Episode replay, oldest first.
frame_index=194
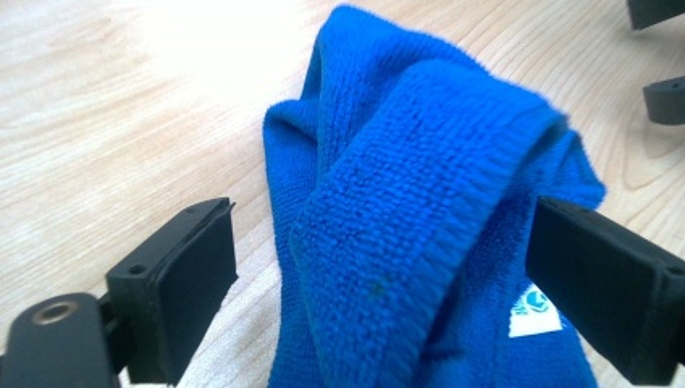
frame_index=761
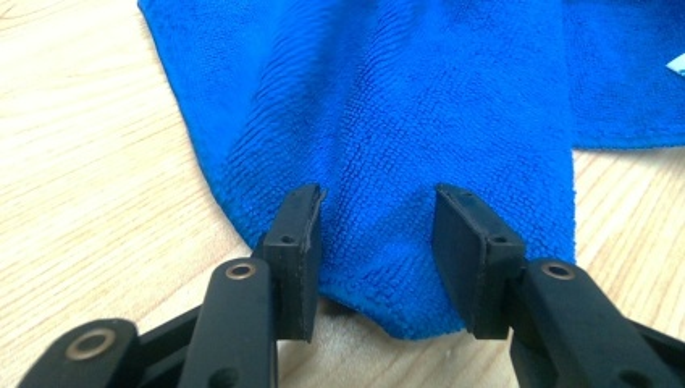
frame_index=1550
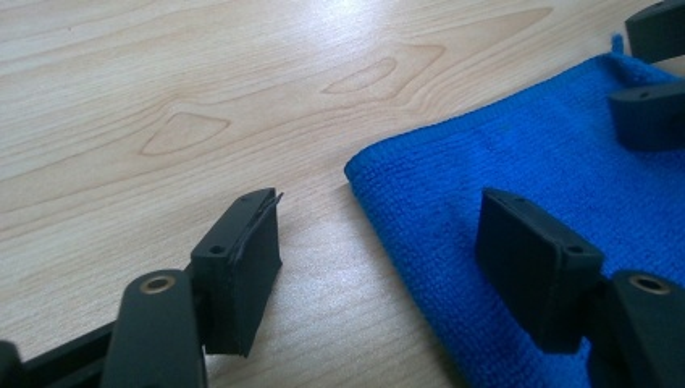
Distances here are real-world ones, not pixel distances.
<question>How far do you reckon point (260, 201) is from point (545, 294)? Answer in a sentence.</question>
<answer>It comes to 6.4cm.</answer>
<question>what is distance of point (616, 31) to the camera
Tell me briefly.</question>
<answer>17.6cm, roughly.</answer>
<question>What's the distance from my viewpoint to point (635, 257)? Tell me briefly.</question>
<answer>Somewhere near 9.9cm.</answer>
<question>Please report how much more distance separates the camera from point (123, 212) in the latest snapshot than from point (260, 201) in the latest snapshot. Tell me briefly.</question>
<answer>Looks like 2.4cm.</answer>
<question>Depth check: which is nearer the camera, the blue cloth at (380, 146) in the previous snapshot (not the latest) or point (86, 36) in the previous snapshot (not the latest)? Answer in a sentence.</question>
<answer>It's the blue cloth at (380, 146) in the previous snapshot (not the latest).</answer>
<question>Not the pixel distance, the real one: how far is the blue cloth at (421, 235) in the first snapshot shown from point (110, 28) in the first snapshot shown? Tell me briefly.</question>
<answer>Somewhere around 23.9cm.</answer>
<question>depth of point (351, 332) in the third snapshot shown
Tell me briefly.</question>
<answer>Estimated at 9.9cm.</answer>
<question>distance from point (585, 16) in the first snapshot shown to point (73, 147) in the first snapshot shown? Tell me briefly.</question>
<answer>Approximately 32.2cm.</answer>
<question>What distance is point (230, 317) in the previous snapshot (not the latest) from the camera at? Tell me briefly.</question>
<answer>Close to 5.6cm.</answer>
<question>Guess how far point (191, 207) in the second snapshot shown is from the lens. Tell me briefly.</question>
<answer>Estimated at 11.5cm.</answer>
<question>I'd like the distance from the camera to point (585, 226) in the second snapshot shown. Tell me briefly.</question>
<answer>Depth: 11.9cm.</answer>
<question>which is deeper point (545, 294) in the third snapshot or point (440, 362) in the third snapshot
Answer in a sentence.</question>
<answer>That's point (440, 362) in the third snapshot.</answer>
